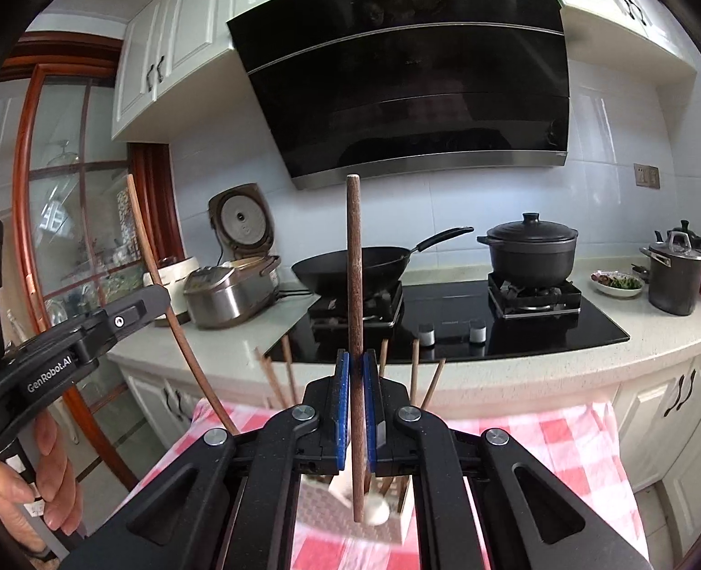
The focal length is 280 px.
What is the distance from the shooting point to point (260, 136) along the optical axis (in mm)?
956

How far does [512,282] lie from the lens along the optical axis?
565 millimetres

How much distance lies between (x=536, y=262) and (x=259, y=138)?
102.8 cm

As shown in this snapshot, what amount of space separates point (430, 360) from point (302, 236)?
72.3 centimetres

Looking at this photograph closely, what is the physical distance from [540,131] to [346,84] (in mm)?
565

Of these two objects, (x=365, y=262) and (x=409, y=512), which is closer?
(x=409, y=512)

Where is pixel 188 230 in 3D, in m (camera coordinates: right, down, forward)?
(-0.798, -0.270, 1.199)

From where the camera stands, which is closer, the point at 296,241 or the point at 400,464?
the point at 400,464

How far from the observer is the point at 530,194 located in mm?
772

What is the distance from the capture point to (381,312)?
651 millimetres

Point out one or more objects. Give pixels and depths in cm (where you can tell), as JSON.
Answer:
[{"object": "stockpot", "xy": [676, 276]}, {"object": "slanted chopstick", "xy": [172, 317]}, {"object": "basket", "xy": [322, 508], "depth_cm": 23.3}, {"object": "white spoon", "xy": [376, 510], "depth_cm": 19.7}, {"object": "red-and-white checked tablecloth", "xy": [558, 437], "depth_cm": 31.2}]

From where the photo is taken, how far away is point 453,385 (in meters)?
0.40

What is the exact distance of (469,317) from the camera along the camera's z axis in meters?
0.60

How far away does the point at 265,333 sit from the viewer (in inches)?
28.27

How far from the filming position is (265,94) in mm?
649

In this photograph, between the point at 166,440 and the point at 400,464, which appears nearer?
the point at 400,464

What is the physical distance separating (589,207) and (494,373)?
2.683ft

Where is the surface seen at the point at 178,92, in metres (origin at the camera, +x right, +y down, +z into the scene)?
(-0.593, -0.663, 0.656)
